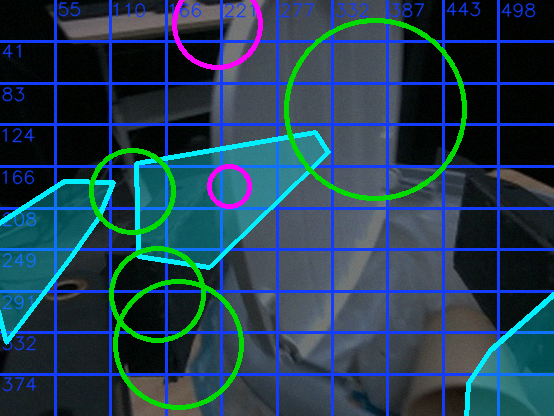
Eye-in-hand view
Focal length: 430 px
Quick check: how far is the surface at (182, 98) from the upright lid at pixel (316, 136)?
1948 mm.

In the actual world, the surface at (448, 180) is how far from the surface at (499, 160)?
1217 mm.

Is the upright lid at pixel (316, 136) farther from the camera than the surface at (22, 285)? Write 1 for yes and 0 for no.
0

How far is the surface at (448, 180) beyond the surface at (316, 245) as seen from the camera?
69 mm.

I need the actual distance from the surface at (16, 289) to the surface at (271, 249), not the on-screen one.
1624 mm.

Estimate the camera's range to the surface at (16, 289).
1498 mm.

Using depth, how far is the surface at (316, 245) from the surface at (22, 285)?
1613 mm.

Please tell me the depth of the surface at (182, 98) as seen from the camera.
2011 mm.

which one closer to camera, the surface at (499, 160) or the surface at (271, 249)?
The surface at (271, 249).

